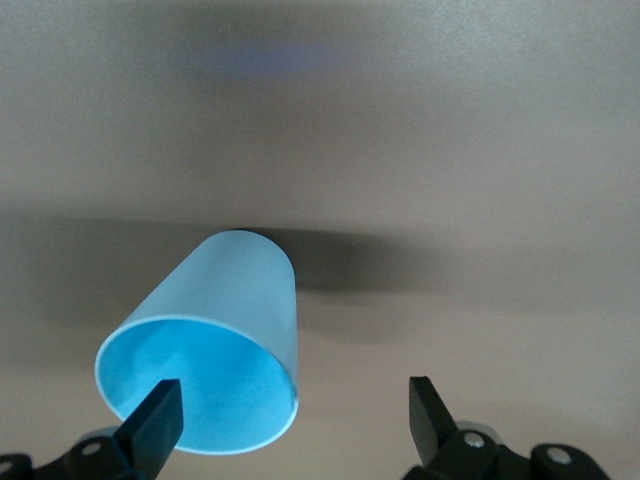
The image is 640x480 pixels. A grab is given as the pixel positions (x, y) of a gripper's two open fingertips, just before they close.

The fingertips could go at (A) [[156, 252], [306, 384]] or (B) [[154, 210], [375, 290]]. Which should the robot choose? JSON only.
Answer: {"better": "A", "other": "slips"}

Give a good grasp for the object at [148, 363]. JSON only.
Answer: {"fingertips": [[114, 303], [313, 373]]}

